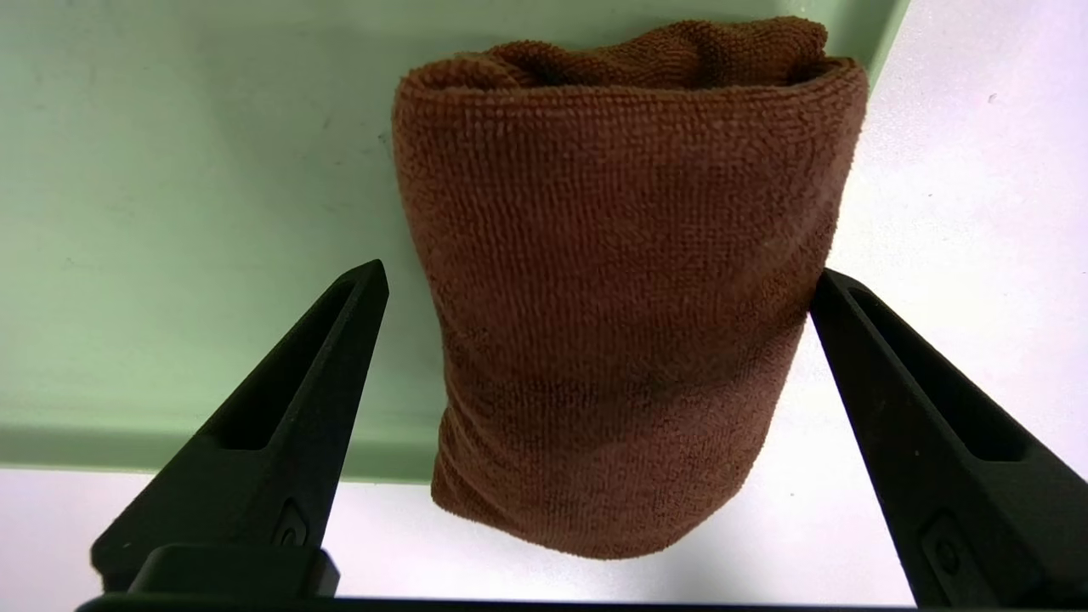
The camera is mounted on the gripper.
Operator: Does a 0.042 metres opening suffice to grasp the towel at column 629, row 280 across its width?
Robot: nope
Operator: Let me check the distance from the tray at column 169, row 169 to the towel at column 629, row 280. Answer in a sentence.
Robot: Between the tray at column 169, row 169 and the towel at column 629, row 280, the distance is 0.122 metres.
